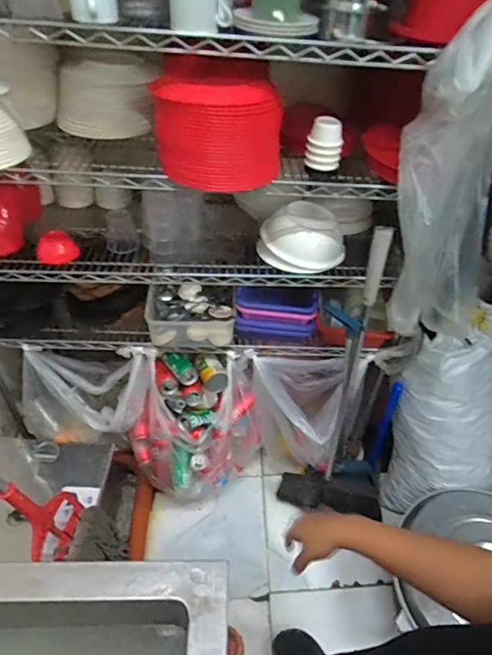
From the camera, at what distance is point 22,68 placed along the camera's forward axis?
1027 mm

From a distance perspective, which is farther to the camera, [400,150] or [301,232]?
[301,232]

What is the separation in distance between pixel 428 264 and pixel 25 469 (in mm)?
1388

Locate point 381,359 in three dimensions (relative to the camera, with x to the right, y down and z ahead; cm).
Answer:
(38.6, 9.3, 125.7)

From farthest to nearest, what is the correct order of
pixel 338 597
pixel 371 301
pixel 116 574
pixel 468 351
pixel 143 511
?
pixel 143 511 → pixel 338 597 → pixel 468 351 → pixel 371 301 → pixel 116 574

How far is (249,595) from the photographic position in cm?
127.5

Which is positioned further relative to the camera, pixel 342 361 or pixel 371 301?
pixel 342 361

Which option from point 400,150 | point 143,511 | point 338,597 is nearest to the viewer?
point 400,150

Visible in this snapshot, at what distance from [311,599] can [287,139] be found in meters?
1.261

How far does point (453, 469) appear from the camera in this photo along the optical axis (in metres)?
1.274

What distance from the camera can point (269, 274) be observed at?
1.101 metres

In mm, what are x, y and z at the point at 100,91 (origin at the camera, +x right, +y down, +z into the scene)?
(-338, -550, 1069)

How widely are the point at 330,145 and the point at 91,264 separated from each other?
24.72 inches

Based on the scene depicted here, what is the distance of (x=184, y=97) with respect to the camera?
801 mm

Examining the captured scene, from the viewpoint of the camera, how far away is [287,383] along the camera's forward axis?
1.301 meters

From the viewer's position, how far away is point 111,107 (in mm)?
1082

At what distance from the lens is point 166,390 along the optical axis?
1232mm

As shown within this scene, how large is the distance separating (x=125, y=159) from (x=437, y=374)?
0.965 m

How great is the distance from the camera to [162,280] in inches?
44.91

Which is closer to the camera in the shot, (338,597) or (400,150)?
(400,150)

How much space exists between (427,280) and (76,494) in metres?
1.024

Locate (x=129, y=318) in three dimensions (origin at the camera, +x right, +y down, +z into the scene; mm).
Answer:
(-330, -25, 1273)

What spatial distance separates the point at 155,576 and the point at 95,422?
0.794 metres
